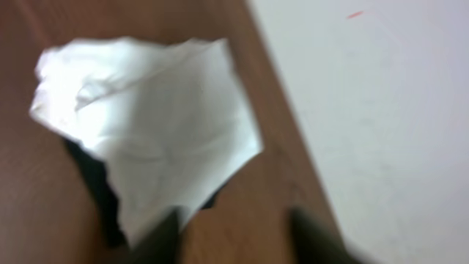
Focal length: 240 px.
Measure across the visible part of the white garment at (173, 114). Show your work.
Actual size ≈ 18.3 cm
Edges: (84, 149), (242, 89)
Apparent size = sqrt((242 - 84)^2 + (149 - 89)^2) = 169 px
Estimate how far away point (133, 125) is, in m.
0.212
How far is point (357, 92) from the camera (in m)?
0.414
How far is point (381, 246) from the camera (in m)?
0.549
